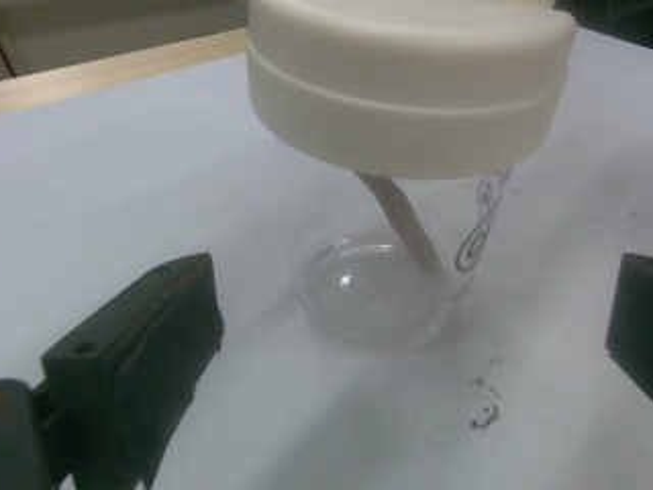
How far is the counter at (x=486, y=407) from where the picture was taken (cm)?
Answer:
14.8
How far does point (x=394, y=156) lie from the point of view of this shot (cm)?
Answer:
9.2
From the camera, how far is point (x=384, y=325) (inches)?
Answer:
6.8
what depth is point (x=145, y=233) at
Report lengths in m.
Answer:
0.207
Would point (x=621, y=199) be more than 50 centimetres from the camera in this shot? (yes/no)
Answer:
no
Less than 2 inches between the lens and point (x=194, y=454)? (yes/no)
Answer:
no
